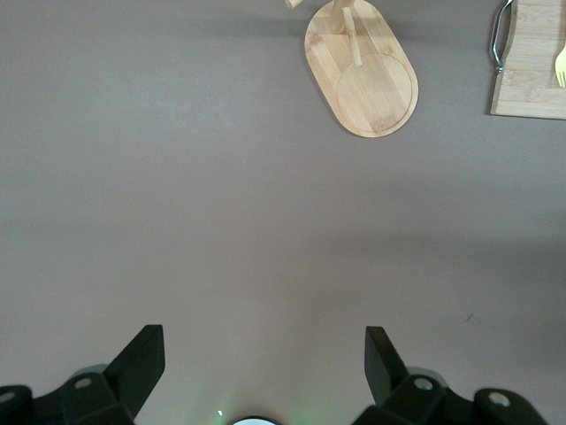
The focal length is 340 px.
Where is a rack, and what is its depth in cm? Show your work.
Position in the image: (363, 75)
Opposite edges: (320, 89), (400, 46)
Apparent size = √((400 - 320)² + (89 - 46)²) = 91 px
Actual size ≈ 13.8 cm
Depth = focal length × actual size / apparent size = 340 × 13.8 / 91 = 51.6 cm
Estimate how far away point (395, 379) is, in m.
0.114
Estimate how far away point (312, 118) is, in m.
0.561
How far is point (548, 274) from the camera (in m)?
0.605
